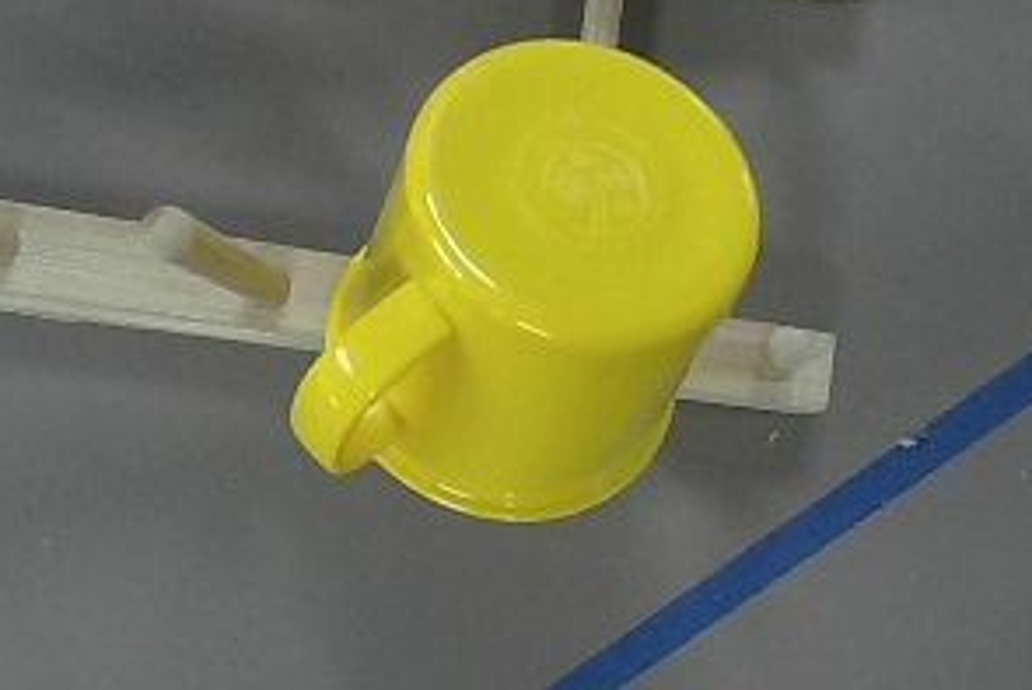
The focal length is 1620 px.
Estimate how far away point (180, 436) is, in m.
0.398
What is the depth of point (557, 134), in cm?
29.1
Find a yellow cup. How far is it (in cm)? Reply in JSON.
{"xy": [547, 271], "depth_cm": 27.9}
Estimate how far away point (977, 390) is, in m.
0.385
